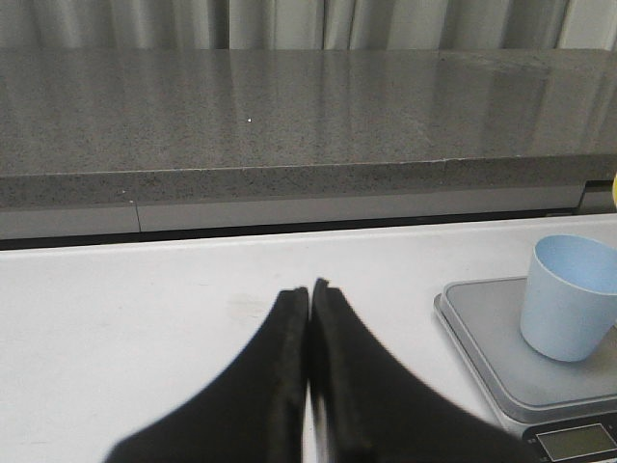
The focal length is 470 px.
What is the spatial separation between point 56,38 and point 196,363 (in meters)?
0.888

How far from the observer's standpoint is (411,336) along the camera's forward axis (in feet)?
1.510

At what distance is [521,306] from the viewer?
0.444 meters

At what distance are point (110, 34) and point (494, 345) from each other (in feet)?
3.280

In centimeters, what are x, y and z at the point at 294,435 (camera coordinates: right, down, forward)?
(-0.2, 3.4, 7.2)

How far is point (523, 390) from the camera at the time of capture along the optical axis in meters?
0.365

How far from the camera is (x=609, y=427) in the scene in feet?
1.152

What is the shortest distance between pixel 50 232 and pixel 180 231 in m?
0.148

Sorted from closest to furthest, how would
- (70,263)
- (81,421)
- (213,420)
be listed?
(213,420) < (81,421) < (70,263)

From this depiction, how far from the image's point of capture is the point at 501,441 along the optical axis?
0.060 m

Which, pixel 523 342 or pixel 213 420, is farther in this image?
pixel 523 342

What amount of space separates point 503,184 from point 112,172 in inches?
18.77

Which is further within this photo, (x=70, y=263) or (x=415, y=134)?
(x=415, y=134)

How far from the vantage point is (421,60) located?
103.4 cm

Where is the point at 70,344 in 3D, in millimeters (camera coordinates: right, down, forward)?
(-218, 123, 436)

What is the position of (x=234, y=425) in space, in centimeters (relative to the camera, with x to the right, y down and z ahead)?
(-1.0, 2.9, 6.4)

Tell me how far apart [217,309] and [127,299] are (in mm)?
94

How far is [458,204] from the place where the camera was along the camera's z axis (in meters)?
0.632

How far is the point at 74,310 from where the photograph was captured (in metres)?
0.475

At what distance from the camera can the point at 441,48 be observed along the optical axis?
1.168m

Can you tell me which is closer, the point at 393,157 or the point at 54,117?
the point at 393,157

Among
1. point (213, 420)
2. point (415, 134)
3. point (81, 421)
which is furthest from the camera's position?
point (415, 134)

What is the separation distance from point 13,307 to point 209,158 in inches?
9.93
